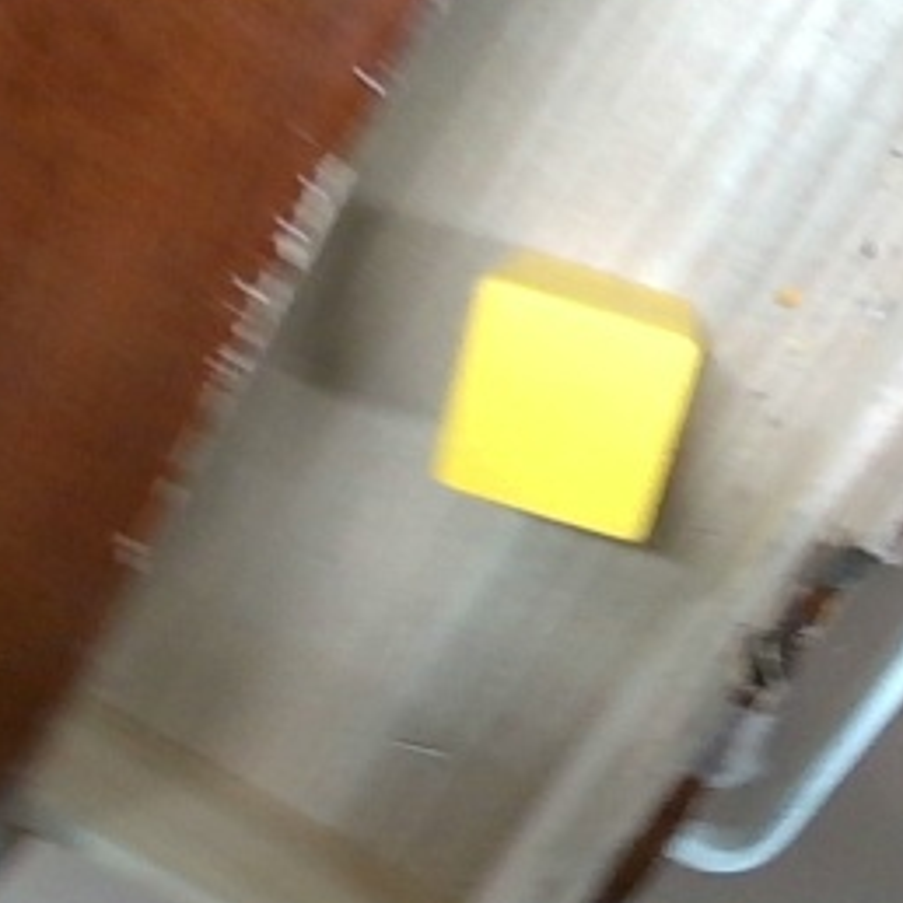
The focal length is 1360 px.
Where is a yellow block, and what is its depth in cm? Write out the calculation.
Position in the image: (568, 400)
Edge pixels: (454, 361), (685, 432)
Size in pixels = √((685 - 454)² + (432 - 361)²) = 242 px
True size ≈ 5.3 cm
Distance from the camera = focal length · true size / size in pixels = 1360 · 5.3 / 242 = 29.8 cm
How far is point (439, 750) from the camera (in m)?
0.384
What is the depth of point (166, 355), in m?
0.262
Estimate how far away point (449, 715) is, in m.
0.381
